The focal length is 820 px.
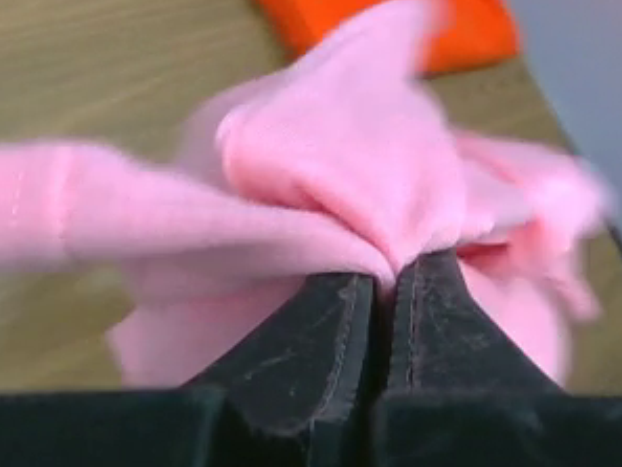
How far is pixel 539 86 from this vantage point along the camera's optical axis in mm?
769

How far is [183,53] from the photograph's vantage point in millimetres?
608

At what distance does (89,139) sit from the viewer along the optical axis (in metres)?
0.56

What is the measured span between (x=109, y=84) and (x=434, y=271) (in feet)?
1.63

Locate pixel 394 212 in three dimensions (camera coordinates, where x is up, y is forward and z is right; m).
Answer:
(0.004, 0.135, 0.014)

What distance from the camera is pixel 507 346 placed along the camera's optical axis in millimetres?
87

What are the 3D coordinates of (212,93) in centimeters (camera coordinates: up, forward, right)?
(10.3, 61.0, -7.1)

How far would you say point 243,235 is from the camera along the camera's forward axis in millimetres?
138

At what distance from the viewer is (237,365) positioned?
8.8 cm

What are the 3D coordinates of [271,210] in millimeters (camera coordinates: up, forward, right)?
(4, 140, -6)

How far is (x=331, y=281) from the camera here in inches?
4.49

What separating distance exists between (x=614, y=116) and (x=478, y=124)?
0.498 ft

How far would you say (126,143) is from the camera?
57.2 cm

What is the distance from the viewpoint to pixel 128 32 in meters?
0.59
